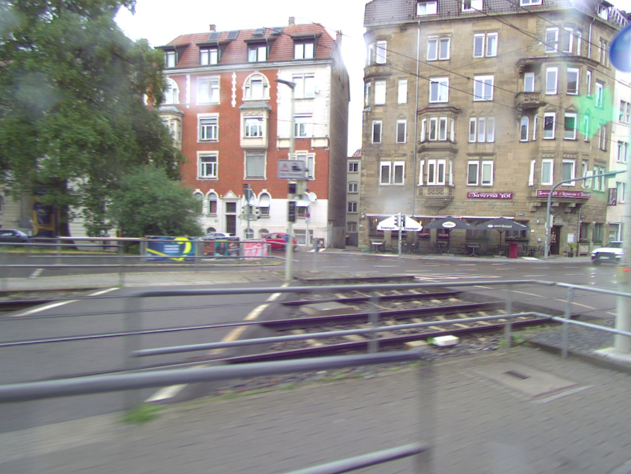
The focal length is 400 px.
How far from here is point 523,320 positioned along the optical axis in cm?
748

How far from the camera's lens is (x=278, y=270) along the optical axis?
12067mm

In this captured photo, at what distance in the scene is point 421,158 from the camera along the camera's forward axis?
112ft

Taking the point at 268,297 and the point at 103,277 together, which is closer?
the point at 268,297

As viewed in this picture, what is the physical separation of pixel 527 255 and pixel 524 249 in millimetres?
4402

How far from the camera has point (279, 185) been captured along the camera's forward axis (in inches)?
1476

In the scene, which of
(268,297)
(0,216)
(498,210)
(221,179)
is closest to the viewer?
(268,297)

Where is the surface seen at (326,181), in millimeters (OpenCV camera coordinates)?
(1052, -4878, 37087)

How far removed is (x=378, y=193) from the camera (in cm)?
3549

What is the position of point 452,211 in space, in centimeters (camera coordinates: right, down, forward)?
(1169, -208, 3419)

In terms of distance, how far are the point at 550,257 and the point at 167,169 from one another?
25196mm

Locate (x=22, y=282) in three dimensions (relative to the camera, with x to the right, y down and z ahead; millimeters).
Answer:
(-6259, 935, 8562)

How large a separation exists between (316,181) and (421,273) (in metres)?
23.8

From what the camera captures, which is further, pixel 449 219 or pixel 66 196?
pixel 449 219

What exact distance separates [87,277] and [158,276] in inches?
64.2

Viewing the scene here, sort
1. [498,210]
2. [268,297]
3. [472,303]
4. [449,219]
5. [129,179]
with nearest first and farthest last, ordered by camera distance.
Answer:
[268,297] < [472,303] < [129,179] < [449,219] < [498,210]

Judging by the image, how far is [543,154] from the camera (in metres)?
31.9

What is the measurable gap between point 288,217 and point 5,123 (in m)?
21.3

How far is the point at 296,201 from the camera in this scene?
113 feet

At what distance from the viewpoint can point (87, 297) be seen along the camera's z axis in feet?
24.2

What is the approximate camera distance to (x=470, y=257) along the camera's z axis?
25992 mm

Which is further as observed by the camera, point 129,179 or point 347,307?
point 129,179

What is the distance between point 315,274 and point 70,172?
1139 cm
